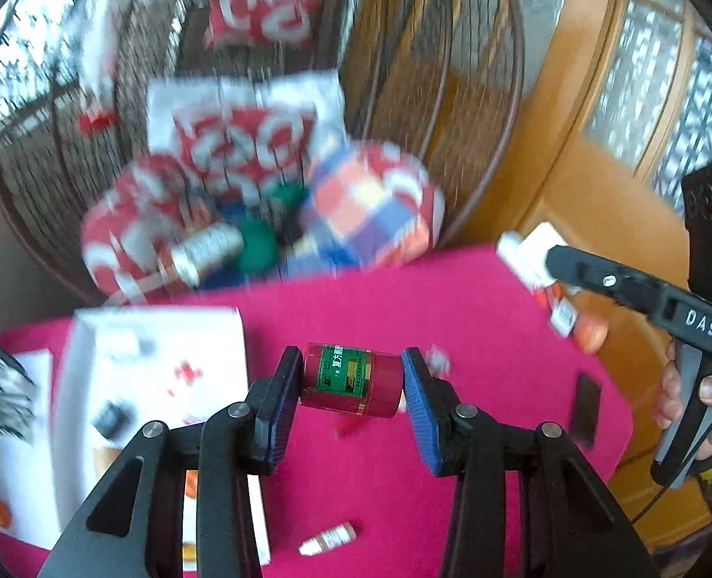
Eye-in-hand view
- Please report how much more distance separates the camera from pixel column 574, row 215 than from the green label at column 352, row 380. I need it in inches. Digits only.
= 16.2
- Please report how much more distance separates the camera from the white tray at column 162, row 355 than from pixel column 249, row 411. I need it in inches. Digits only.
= 9.5
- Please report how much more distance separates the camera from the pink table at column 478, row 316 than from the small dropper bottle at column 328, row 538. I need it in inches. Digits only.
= 11.0
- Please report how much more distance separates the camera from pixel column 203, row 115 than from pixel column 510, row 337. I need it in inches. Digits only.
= 2.9
